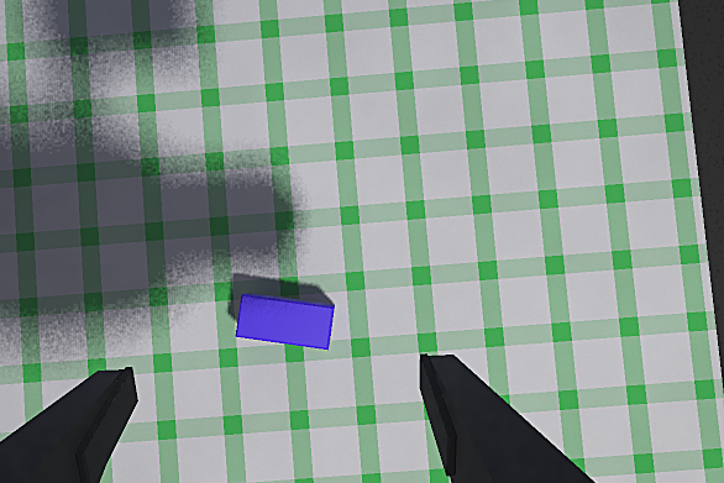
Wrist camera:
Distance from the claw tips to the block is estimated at 111 mm.
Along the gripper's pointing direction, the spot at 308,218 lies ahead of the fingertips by 144 mm.
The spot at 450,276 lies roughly 151 mm from the fingertips.
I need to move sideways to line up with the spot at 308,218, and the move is 5 mm right.
